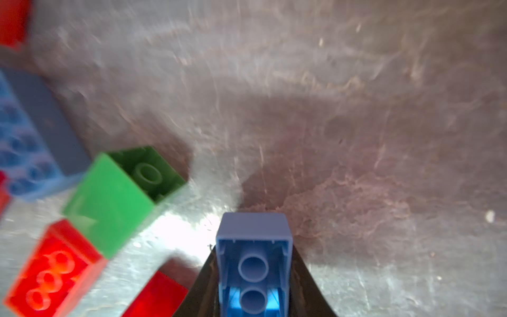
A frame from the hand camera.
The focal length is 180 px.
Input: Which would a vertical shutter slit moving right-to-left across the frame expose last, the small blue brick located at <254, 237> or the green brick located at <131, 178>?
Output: The green brick
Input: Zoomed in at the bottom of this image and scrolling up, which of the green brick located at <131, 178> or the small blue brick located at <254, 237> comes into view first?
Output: The small blue brick
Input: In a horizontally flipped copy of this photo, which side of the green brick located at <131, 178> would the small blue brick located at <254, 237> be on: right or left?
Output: Left
